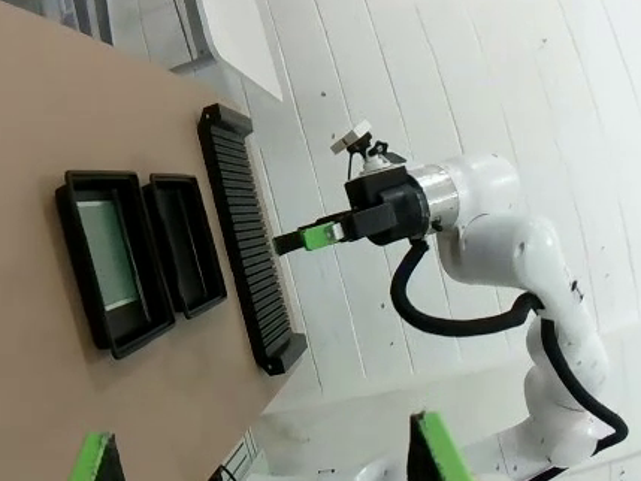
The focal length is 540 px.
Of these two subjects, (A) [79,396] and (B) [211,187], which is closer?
(A) [79,396]

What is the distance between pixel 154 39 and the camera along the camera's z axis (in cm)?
222.5

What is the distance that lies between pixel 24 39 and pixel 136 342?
345mm

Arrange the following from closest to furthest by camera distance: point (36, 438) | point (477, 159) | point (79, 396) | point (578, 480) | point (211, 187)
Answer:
point (36, 438), point (79, 396), point (477, 159), point (211, 187), point (578, 480)

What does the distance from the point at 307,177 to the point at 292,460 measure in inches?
46.43

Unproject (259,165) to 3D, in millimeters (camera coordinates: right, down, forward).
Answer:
(-246, -307, 2167)

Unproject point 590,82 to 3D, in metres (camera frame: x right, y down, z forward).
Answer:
(1.074, -0.626, 1.895)

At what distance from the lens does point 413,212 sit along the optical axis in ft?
2.062

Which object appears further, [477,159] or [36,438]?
[477,159]

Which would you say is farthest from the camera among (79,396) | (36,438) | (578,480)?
(578,480)

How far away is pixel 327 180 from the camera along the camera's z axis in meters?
2.117

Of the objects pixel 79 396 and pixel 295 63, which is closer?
pixel 79 396

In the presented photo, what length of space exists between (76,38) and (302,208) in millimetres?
1579

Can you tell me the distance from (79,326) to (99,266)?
77 millimetres

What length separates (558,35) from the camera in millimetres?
1922

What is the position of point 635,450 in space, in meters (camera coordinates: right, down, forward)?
(1.283, 0.817, 1.798)

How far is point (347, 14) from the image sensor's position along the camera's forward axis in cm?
209.0

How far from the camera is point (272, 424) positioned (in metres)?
2.156

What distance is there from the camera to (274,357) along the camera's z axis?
899 mm

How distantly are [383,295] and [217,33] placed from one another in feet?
4.047

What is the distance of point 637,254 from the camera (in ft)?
6.075

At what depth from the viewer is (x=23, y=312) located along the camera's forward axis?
0.408m

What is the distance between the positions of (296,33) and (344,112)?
0.401 m
